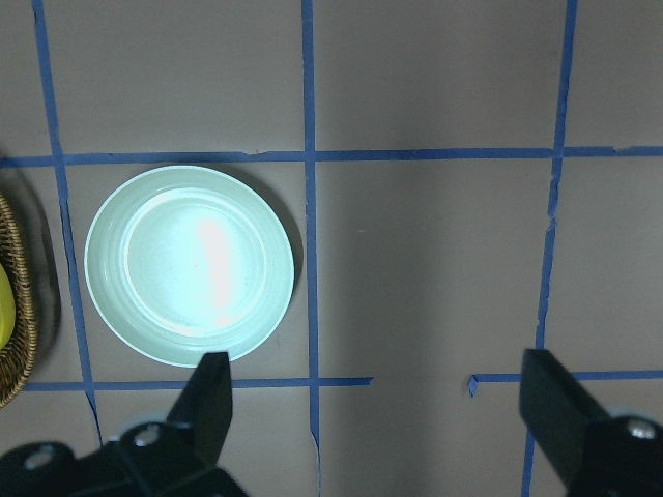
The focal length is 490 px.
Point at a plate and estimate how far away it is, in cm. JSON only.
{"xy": [190, 268], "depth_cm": 48.2}
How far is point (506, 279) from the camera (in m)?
0.50
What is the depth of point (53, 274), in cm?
48.6
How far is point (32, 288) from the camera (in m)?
0.49
